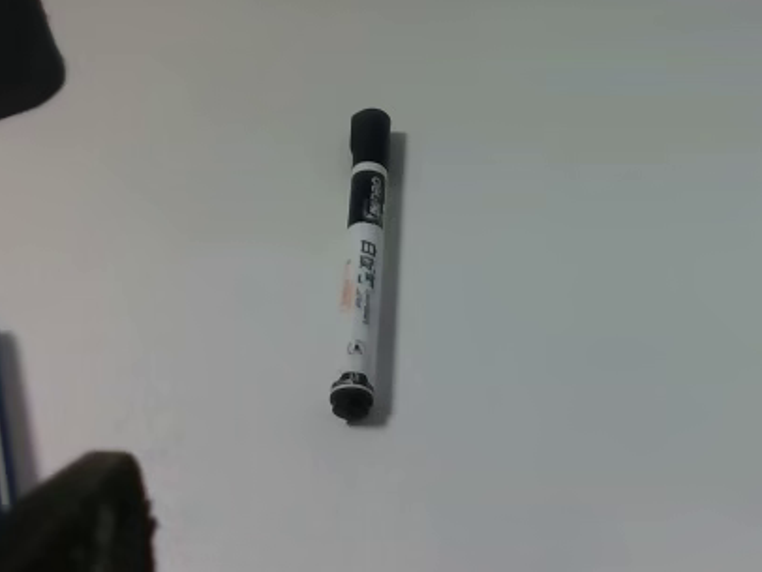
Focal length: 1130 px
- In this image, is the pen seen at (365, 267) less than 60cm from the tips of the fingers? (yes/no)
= yes
